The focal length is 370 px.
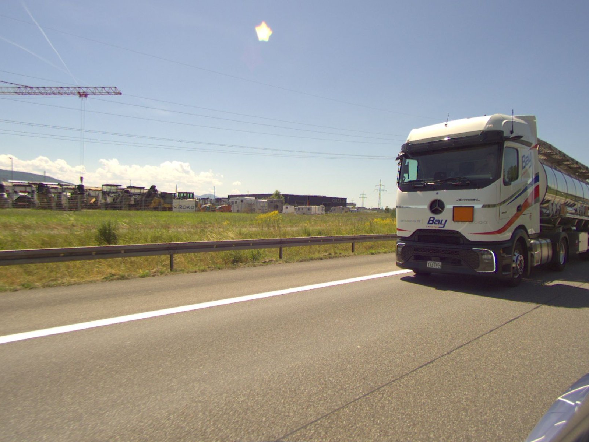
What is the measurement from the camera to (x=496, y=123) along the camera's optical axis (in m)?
7.95

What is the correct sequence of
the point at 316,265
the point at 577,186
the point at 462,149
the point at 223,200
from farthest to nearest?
the point at 223,200 > the point at 577,186 > the point at 316,265 > the point at 462,149

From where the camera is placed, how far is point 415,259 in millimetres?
8991

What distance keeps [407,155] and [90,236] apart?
1025cm

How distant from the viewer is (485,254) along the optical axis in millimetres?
7815

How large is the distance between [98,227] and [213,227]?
16.5ft

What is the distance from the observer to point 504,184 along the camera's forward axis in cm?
770

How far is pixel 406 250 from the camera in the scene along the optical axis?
9.16 m

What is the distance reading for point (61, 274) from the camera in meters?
9.72

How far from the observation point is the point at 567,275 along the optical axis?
9.72 meters

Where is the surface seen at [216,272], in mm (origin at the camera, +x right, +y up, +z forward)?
(-2087, -1305, 9648)

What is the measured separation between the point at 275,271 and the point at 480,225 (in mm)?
4928

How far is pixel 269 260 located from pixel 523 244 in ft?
22.5

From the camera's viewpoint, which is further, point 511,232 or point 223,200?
point 223,200

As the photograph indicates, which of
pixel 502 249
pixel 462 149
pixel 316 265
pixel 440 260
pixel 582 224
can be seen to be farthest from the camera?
pixel 582 224

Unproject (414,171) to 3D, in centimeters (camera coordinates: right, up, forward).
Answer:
(303, 121, 939)

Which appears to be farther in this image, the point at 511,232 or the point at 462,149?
the point at 462,149

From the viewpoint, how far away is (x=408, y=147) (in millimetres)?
9323

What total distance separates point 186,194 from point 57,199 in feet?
57.0

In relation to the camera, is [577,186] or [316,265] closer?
[316,265]

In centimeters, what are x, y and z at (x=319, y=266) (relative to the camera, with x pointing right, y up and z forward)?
(72, -128, 1070)

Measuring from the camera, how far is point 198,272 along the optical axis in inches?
371

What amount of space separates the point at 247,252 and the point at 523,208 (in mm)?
8699
